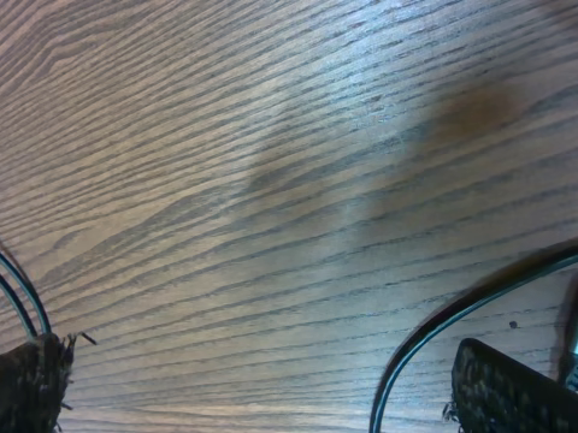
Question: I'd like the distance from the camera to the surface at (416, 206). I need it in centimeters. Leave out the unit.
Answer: 15.4

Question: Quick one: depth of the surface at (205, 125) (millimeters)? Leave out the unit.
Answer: 171

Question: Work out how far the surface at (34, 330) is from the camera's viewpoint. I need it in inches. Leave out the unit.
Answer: 10.0

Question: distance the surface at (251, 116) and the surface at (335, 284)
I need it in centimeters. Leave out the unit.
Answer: 8.2

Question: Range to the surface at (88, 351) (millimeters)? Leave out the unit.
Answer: 242

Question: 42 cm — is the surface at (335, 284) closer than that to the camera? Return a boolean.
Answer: True

